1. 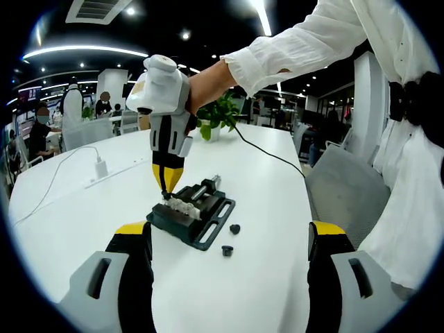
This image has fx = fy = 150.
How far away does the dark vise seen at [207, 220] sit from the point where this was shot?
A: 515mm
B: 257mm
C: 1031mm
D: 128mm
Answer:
B
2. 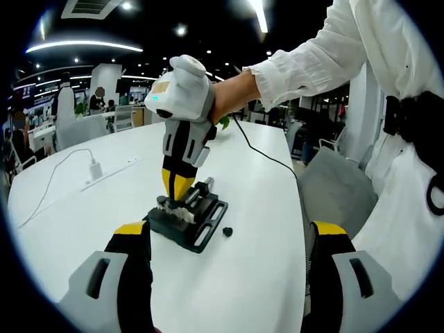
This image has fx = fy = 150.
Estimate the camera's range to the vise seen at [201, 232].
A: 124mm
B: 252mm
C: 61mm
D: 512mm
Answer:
B
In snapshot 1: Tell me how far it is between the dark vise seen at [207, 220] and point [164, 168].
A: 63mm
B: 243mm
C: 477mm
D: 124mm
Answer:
D
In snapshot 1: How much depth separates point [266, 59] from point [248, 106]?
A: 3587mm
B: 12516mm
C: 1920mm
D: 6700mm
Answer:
C
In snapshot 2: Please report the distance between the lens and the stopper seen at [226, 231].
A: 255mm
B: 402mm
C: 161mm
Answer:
A
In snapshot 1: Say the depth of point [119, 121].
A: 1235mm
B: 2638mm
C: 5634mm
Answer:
B
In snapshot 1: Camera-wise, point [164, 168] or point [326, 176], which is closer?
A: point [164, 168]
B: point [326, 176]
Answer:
A
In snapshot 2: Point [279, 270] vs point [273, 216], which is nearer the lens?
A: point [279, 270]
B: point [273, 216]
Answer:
A
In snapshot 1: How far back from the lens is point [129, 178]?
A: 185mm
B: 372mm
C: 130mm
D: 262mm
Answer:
B
